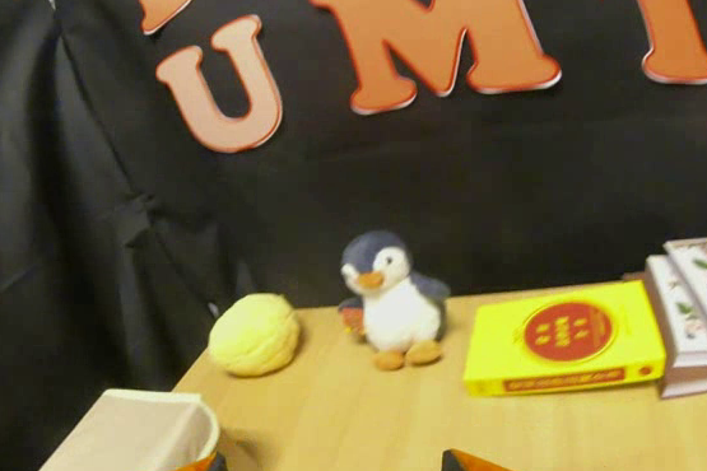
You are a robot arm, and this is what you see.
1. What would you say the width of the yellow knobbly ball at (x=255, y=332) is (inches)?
6.1
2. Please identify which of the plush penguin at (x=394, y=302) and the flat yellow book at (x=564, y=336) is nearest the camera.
flat yellow book
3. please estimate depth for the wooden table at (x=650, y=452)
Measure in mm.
353
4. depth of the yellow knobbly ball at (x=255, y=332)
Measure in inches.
27.7
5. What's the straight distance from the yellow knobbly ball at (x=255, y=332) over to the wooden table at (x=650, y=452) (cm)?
63.3
